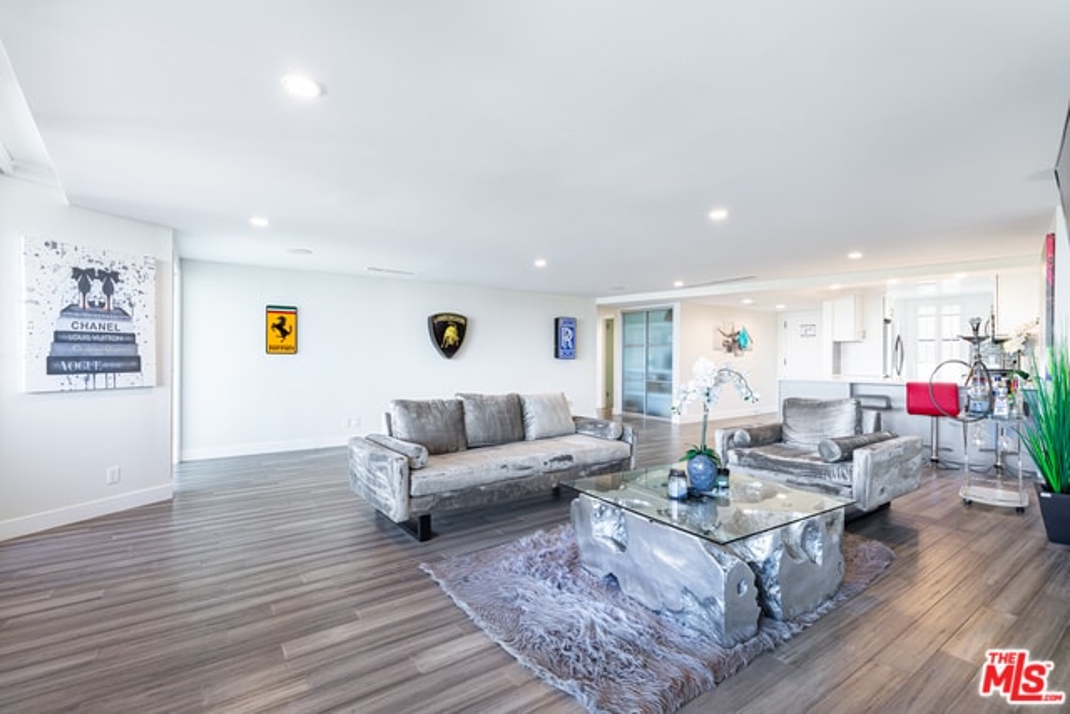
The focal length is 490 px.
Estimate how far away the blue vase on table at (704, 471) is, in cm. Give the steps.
Edge pixels: (701, 453), (701, 494)
True size ~ 22.8 cm
Apparent size = 494 - 453 = 41 px
Depth = focal length * true size / apparent size = 490 * 22.8 / 41 = 272.5 cm
